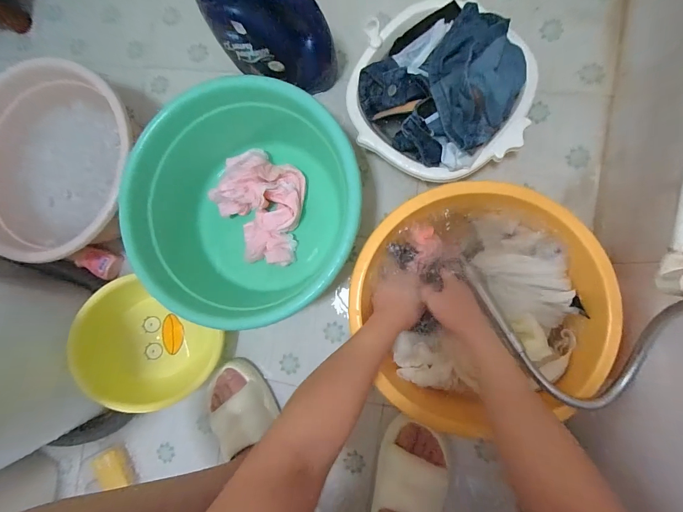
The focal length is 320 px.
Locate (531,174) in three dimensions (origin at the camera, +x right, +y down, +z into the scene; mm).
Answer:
(342, -147, 586)

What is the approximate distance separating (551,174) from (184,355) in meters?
0.77

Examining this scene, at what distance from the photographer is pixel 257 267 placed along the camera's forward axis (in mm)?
635

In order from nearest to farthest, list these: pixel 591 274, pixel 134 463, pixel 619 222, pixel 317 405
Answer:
pixel 317 405 → pixel 591 274 → pixel 619 222 → pixel 134 463

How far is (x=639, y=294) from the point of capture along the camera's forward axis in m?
0.43

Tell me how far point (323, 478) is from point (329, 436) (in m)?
0.04

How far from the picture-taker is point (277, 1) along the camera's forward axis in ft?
1.51

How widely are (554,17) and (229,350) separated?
2.819 ft

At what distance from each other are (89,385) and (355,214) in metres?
0.50

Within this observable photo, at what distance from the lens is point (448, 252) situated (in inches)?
19.61

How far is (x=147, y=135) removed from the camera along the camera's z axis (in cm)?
52.0

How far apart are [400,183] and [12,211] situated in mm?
740

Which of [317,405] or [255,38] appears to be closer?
[317,405]

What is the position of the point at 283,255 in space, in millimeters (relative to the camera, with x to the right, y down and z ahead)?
(-109, -1, 617)

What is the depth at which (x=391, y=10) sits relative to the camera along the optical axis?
628mm

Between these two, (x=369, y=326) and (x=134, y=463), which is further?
(x=134, y=463)

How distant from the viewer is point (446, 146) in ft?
1.60

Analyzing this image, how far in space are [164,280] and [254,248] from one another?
166 mm

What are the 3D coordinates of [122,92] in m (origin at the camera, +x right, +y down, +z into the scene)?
(-0.449, -0.335, 0.665)

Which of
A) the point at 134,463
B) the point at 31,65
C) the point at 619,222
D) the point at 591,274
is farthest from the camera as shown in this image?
the point at 134,463

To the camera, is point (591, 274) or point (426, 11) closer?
point (591, 274)

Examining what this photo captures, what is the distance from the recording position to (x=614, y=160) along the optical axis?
51.5cm

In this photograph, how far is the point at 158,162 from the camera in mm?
548
